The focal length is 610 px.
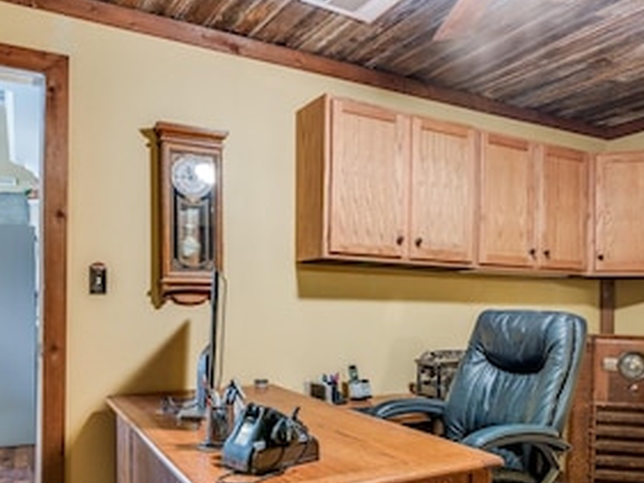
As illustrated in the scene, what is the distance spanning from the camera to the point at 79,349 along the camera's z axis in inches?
100

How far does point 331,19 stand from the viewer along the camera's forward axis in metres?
2.85

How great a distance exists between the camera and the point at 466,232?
3.31 meters

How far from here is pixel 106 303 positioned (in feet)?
8.61

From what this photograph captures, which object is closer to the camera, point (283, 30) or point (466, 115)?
point (283, 30)

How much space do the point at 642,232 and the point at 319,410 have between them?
8.40 ft

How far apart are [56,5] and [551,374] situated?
8.13ft

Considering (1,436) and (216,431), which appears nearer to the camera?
(216,431)

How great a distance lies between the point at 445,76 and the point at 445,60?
0.76 ft

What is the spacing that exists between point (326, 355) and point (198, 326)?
0.72 meters

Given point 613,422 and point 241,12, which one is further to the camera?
point 613,422

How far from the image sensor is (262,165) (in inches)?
121

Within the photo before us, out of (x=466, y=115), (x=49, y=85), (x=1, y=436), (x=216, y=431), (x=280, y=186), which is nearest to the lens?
(x=216, y=431)

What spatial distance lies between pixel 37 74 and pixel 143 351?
1.22 meters

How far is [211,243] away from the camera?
9.24 feet

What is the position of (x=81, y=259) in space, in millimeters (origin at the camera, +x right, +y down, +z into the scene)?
(-1010, 91, 2596)

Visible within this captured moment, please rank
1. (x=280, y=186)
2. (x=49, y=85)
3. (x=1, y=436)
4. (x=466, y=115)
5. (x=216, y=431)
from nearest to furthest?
(x=216, y=431) → (x=49, y=85) → (x=280, y=186) → (x=466, y=115) → (x=1, y=436)

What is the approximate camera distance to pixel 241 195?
9.87 ft

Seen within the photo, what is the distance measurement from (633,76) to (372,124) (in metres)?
1.51

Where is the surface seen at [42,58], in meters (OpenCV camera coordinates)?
(-1.13, -0.72, 2.60)

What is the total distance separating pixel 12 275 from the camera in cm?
475

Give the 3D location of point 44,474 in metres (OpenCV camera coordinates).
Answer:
(-1.13, 0.97, 2.43)

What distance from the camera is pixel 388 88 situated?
3.46m
